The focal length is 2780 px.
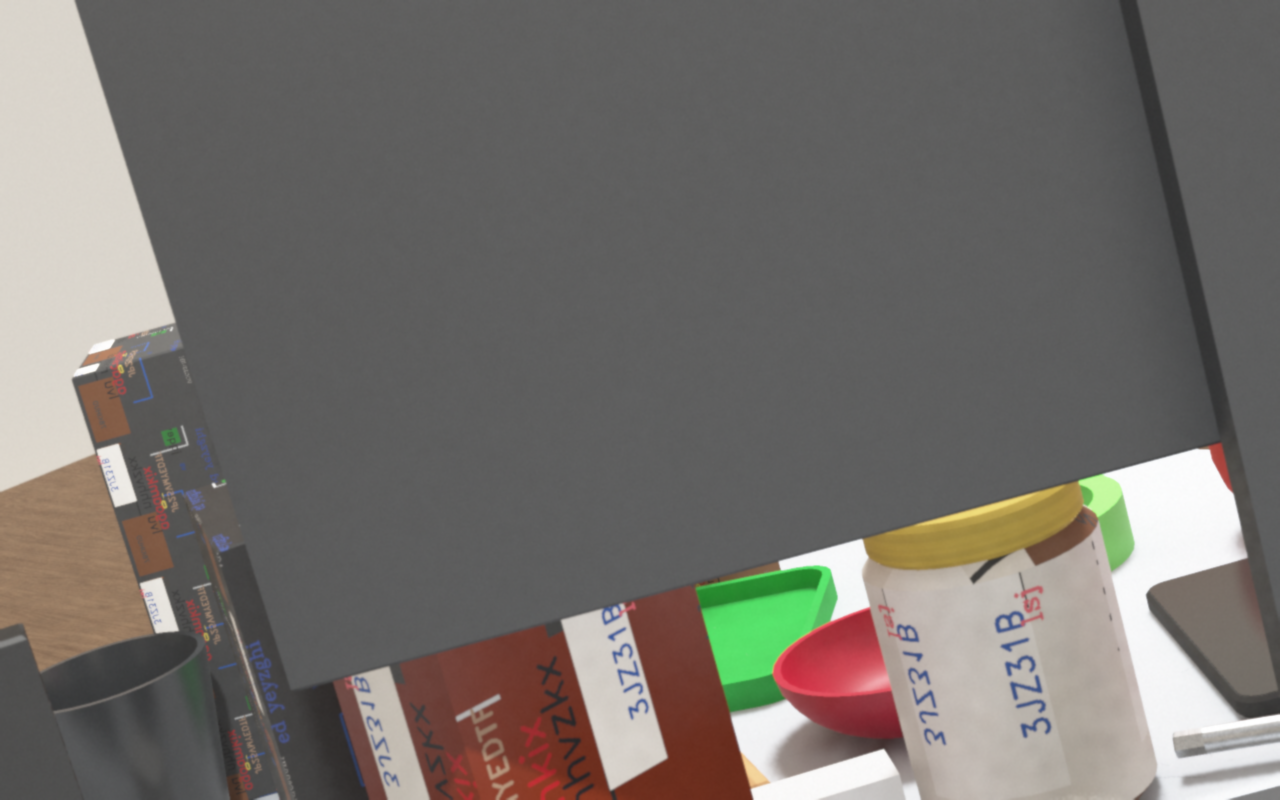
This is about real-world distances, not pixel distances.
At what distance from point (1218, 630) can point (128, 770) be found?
1.344ft

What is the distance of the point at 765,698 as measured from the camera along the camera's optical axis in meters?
1.09

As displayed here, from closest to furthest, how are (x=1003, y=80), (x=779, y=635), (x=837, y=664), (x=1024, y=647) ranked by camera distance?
1. (x=1003, y=80)
2. (x=1024, y=647)
3. (x=837, y=664)
4. (x=779, y=635)

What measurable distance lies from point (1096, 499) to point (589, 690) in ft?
1.27

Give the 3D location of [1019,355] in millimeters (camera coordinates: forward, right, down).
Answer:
(741, 101, -12)

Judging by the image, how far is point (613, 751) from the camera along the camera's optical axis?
827 mm

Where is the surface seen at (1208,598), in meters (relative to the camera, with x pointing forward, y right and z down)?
(1.046, 0.214, 0.075)

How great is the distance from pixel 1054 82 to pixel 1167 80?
3.6cm

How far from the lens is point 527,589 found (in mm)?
751

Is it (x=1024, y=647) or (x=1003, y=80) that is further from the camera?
(x=1024, y=647)

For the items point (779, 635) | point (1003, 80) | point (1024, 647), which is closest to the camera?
point (1003, 80)

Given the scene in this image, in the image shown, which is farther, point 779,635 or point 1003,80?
point 779,635

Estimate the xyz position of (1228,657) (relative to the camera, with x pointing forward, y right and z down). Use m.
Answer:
(0.982, 0.208, 0.091)

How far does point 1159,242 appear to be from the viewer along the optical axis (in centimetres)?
73.6

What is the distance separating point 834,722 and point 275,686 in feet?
0.73

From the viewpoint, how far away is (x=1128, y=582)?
3.651ft

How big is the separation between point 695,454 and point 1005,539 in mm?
159

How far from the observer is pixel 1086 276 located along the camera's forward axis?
737mm

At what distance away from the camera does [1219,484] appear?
1.20m

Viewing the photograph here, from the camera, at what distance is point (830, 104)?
0.72 metres

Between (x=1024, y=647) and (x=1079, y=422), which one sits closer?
(x=1079, y=422)

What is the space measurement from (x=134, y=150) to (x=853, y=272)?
7.50 inches

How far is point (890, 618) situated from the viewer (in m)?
0.89
